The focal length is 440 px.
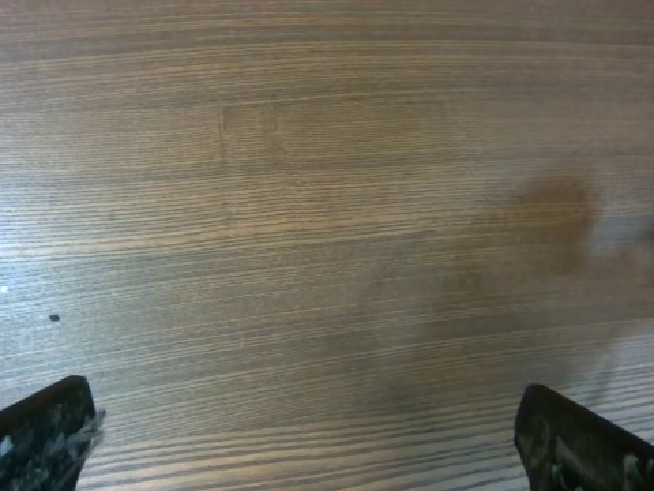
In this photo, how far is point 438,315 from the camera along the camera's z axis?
1.058ft

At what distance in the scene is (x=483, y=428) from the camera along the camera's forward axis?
0.318 metres

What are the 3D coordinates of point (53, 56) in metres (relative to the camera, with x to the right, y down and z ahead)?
(-0.186, -0.129, 0.292)

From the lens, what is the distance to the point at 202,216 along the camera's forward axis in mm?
298

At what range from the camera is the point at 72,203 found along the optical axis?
0.282 meters

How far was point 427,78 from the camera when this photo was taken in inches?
13.67

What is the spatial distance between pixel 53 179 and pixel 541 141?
0.363m

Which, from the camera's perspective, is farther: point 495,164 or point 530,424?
point 495,164

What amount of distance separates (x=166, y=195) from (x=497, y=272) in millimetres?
247

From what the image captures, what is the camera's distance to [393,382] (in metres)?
0.309

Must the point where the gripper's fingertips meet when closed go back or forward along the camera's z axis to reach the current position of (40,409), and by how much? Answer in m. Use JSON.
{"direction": "back", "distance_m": 0.020}

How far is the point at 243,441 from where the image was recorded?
0.284 metres

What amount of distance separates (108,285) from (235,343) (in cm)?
9.0

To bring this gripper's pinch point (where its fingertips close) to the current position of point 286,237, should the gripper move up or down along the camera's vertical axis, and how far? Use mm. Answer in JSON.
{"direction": "up", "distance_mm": 39}

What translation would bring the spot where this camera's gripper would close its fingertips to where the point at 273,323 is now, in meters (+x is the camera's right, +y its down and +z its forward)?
(-0.032, 0.019, 0.203)

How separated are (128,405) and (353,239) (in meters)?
0.184

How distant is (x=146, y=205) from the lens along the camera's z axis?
0.292 meters

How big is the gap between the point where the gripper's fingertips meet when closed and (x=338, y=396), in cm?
21.7

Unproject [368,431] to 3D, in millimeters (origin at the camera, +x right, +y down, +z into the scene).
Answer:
(28, 127, 301)

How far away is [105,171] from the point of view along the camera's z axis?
28.9 cm

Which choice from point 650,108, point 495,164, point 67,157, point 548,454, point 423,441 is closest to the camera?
point 548,454

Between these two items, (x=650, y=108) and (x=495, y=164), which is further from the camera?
(x=650, y=108)

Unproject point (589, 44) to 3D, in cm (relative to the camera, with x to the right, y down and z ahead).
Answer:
(22.5, -17.2, 38.4)

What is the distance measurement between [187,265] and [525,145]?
0.276 metres

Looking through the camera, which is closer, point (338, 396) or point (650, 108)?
point (338, 396)

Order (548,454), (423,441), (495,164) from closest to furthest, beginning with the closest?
(548,454)
(423,441)
(495,164)

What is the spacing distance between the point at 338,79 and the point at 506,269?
191mm
